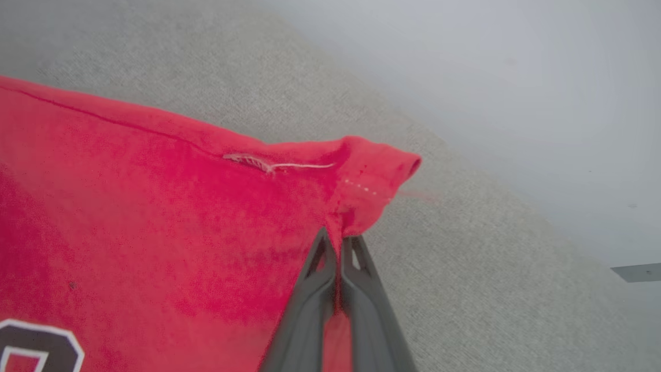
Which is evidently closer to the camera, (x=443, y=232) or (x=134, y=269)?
(x=134, y=269)

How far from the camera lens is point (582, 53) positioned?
262 millimetres

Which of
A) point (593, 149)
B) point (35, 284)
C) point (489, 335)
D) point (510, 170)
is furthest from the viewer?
point (510, 170)

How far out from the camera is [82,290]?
6.69 inches

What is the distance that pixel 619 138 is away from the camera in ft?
1.000

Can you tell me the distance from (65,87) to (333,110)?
0.792ft

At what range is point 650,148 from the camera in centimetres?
29.4

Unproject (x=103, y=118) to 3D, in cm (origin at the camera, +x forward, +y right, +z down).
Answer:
(20.5, -16.7, -5.0)

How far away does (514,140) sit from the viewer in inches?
15.16

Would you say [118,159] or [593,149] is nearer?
[118,159]

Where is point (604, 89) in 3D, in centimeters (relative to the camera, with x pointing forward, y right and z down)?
(27.6, 27.6, -9.7)

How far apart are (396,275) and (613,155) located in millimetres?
316

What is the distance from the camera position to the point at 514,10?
0.265 meters

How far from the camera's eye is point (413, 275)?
0.235 m

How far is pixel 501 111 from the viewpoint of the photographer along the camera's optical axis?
36.2 centimetres

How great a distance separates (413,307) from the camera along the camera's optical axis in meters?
0.227

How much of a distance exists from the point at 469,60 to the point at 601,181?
9.45 inches

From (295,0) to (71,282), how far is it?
16.01 inches

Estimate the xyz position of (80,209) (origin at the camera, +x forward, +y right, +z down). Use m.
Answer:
(0.189, -0.169, 0.016)

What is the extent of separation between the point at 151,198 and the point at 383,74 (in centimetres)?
34.4

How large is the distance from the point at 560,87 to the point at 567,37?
0.059 m

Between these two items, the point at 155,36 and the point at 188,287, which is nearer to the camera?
the point at 188,287

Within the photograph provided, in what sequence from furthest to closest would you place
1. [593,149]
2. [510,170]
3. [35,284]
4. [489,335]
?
[510,170] > [593,149] > [489,335] > [35,284]
